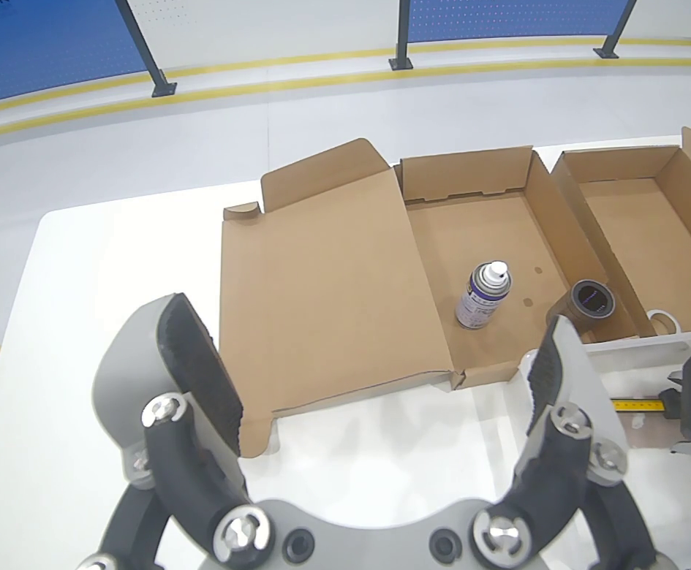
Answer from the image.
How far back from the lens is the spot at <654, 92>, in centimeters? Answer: 192.8 centimeters
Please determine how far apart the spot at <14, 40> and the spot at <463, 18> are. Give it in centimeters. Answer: 252.4 centimeters
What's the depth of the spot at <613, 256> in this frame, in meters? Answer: 0.411 meters
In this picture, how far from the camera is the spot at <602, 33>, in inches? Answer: 83.9 inches
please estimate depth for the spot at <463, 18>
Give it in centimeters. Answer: 205.7 centimeters
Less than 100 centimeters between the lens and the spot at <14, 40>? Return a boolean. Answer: False
